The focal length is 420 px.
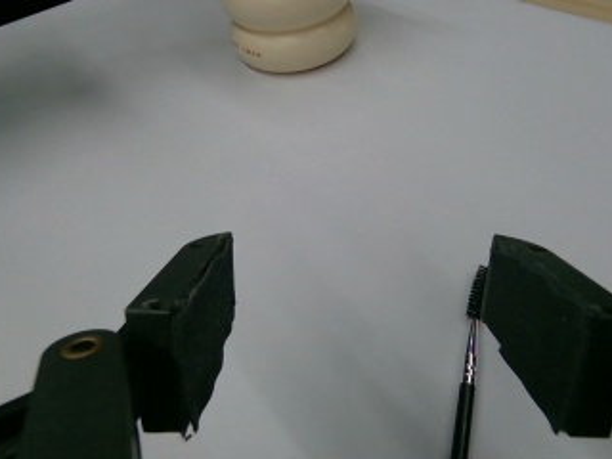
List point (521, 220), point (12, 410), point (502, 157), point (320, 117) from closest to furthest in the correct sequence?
point (12, 410) → point (521, 220) → point (502, 157) → point (320, 117)

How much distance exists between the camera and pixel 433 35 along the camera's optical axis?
13.03 inches

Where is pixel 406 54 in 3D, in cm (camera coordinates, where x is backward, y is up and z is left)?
(-31.9, 13.6, -7.8)

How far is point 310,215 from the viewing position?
0.758 ft

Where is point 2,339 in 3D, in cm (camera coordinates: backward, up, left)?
(-21.1, -5.5, 15.1)

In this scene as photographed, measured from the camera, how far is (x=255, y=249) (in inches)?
8.73

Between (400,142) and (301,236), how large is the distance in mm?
91

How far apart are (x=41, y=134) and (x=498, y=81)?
13.36 inches

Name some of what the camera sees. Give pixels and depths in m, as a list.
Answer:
- holder (291, 33): 0.299 m
- thin spoolie brush (469, 352): 0.169 m

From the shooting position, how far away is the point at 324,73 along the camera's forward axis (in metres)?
0.319

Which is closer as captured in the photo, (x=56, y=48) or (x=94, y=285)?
(x=94, y=285)

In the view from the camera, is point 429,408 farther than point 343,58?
No

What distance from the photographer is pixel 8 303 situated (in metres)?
0.225

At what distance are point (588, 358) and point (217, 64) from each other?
34.6 centimetres

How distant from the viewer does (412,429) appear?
0.513 ft

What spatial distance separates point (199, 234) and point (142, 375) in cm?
16.8

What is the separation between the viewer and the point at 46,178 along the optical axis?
28.7 cm

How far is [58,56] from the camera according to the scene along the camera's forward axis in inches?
15.79
